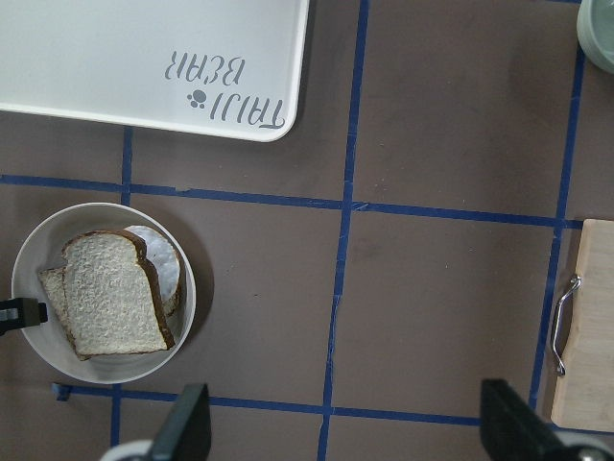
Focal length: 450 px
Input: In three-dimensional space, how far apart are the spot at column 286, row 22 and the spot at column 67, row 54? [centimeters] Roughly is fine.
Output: 23 centimeters
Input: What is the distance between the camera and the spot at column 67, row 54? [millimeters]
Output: 470 millimeters
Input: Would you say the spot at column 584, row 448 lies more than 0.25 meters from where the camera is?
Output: nope
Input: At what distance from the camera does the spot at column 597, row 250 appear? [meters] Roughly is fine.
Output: 0.48 meters
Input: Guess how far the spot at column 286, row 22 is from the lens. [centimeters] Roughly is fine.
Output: 46 centimeters
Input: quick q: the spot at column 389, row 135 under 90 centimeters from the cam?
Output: yep
